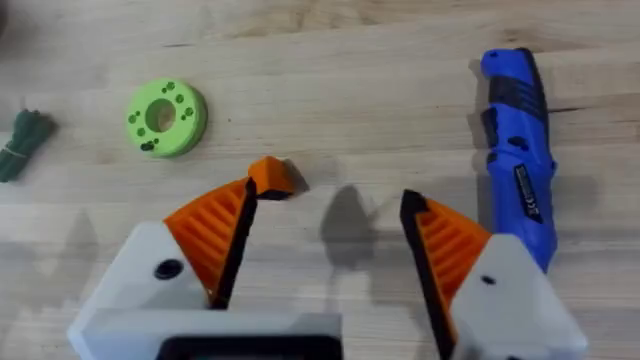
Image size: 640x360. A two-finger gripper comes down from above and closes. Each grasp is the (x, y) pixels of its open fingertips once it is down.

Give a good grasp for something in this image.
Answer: [[243, 190], [292, 162]]

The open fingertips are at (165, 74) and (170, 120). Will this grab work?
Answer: Yes

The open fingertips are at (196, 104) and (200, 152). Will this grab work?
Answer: No

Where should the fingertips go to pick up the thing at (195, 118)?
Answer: [[167, 75], [168, 120]]

